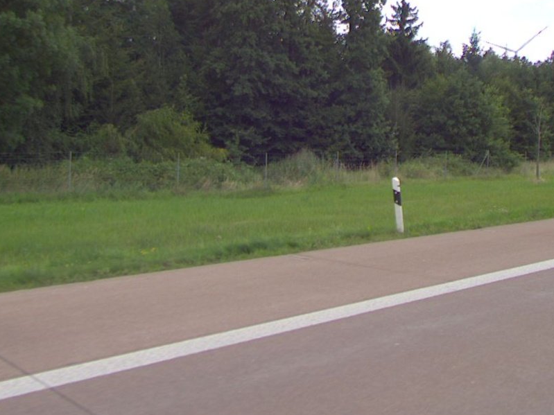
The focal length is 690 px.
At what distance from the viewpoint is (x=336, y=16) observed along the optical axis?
5215cm

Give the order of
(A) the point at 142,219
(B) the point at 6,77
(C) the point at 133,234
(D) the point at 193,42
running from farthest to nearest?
(D) the point at 193,42, (B) the point at 6,77, (A) the point at 142,219, (C) the point at 133,234

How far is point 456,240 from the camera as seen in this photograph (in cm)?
1126

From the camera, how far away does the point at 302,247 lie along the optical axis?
10.3 meters

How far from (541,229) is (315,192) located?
19.1 m

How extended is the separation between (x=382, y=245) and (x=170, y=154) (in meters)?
30.1

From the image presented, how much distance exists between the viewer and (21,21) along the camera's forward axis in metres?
26.0

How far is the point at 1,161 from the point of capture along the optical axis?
34023 millimetres

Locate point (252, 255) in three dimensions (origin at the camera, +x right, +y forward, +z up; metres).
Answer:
(-0.35, 9.66, -0.63)

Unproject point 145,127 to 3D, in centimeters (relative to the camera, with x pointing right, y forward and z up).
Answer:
(-760, 3956, 447)

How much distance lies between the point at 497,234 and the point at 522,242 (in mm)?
1039

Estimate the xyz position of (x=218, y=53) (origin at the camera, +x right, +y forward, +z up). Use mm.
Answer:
(-3990, 46553, 10166)

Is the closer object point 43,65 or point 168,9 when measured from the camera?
point 43,65

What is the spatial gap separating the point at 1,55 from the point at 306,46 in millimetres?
31860

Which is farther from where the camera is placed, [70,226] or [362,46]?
[362,46]

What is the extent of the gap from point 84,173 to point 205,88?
732 inches

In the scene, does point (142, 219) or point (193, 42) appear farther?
point (193, 42)

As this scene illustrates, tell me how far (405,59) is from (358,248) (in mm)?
54974

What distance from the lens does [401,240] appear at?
37.0ft

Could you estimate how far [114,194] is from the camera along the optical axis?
88.8ft

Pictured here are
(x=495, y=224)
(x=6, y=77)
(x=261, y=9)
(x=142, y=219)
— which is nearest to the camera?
(x=495, y=224)

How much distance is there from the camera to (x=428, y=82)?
2497 inches

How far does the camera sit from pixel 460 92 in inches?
2147
